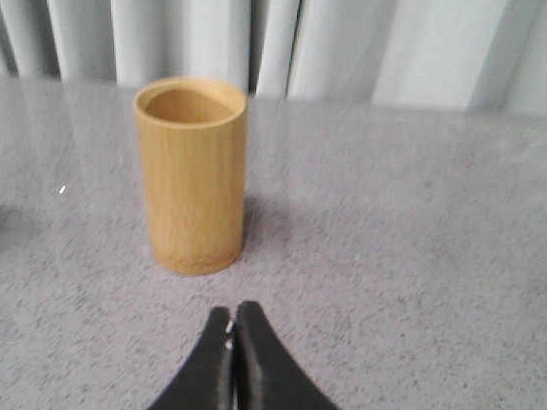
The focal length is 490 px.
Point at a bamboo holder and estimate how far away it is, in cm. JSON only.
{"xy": [193, 172], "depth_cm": 32.8}
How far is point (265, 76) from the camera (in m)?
0.66
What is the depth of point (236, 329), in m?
0.10
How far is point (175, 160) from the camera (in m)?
0.32
